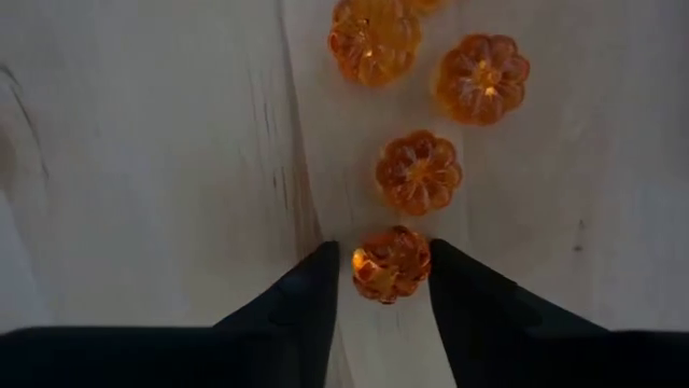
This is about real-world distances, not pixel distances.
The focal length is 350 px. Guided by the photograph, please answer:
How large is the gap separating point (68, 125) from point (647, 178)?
0.17 metres

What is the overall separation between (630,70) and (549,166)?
34 mm

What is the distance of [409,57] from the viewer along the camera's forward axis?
0.293 feet

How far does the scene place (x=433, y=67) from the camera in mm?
96

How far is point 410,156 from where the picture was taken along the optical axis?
3.59 inches

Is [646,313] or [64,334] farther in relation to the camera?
[646,313]

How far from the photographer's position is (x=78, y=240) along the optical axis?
0.10 metres

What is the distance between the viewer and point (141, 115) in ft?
0.32

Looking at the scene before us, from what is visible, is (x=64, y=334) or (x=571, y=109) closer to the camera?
(x=64, y=334)

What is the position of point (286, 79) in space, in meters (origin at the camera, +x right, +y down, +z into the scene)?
(-0.016, -0.032, 0.096)

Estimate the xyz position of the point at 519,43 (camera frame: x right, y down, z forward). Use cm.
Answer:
(4.7, -4.2, 9.5)

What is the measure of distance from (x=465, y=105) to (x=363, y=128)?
28 millimetres

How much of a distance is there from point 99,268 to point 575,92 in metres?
0.15

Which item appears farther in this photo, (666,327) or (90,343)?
(666,327)

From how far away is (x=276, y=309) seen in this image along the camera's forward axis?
64mm

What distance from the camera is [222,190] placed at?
0.335 ft

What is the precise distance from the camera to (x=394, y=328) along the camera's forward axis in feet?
0.37
